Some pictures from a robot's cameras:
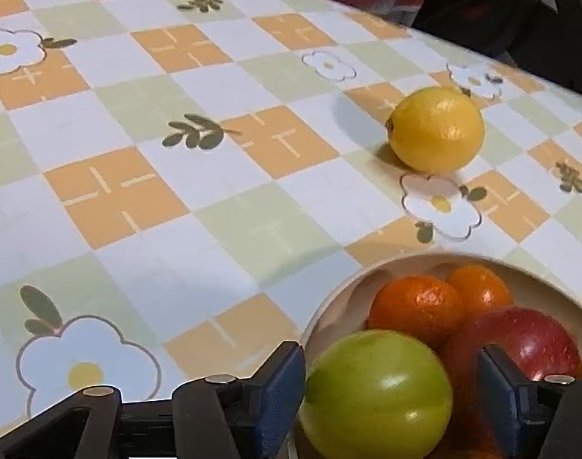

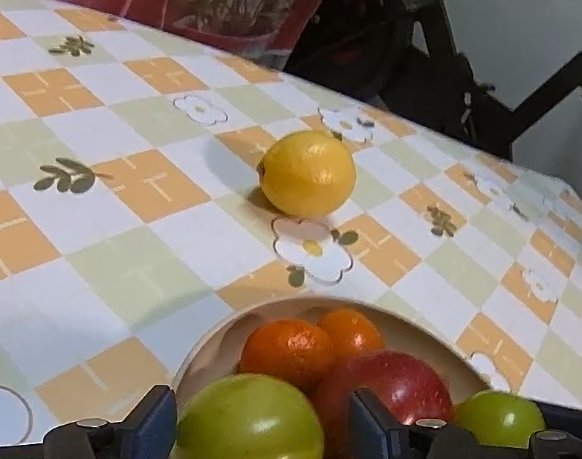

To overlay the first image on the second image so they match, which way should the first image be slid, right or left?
left

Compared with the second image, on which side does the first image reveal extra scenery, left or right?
left

